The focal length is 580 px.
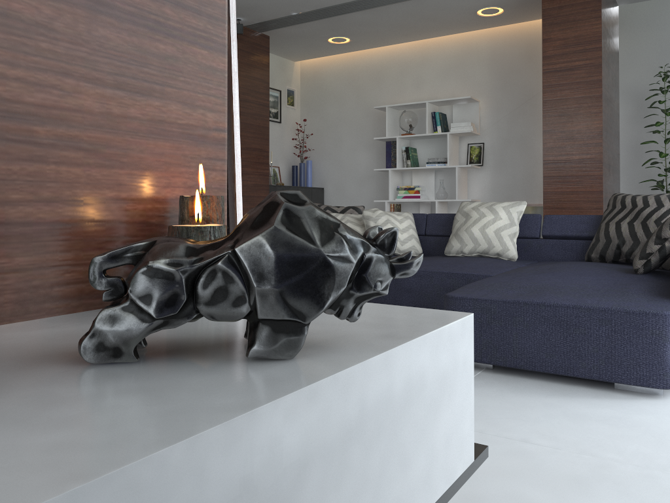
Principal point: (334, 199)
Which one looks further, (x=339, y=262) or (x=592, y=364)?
(x=592, y=364)

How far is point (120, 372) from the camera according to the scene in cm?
47

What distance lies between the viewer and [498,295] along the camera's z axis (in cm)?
233

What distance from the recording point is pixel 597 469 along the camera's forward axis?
1.41m

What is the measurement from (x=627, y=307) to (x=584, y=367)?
261 millimetres

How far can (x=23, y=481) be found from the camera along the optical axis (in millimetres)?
280

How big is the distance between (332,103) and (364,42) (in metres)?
0.98

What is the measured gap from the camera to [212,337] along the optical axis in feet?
1.95

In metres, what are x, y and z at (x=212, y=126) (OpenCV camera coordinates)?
(-0.20, -0.12, 0.94)

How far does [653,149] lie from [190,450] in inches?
228

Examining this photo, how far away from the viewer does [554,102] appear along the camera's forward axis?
15.5 ft

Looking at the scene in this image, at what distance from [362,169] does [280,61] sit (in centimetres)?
171

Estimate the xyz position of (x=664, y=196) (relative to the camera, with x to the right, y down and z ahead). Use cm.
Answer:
(188, -2, 330)

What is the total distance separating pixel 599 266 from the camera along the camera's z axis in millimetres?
3016

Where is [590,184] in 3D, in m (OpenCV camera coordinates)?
(2.02, -0.12, 4.58)

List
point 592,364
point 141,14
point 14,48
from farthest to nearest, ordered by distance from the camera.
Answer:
1. point 592,364
2. point 141,14
3. point 14,48

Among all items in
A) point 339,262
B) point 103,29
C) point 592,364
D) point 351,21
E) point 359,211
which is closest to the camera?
point 339,262

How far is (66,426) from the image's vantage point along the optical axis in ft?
1.16

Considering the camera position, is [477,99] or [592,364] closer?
[592,364]

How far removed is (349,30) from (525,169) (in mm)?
2367

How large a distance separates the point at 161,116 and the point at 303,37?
230 inches

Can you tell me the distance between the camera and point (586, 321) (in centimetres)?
206

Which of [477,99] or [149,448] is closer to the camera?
[149,448]
